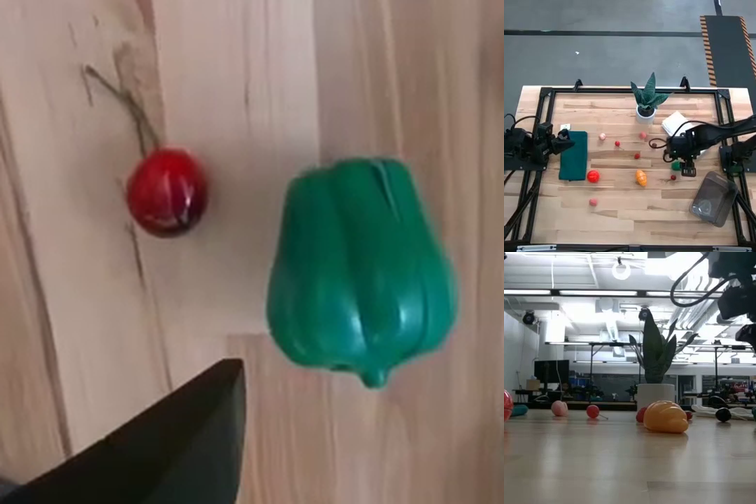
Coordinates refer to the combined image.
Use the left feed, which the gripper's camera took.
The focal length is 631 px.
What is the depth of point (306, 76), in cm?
17.5
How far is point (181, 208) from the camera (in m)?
0.169
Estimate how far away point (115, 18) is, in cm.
17.4
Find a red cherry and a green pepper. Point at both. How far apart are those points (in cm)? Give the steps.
Red cherry: at (165, 192), depth ≈ 16.7 cm
Green pepper: at (359, 291), depth ≈ 14.3 cm
Offset in the image plane ≈ 5.6 cm
Depth offset = 16.7 - 14.3 = 2.4 cm
Distance = √(offset in the image plane² + depth offset²) = √(5.6² + 2.4²) = 6.1 cm
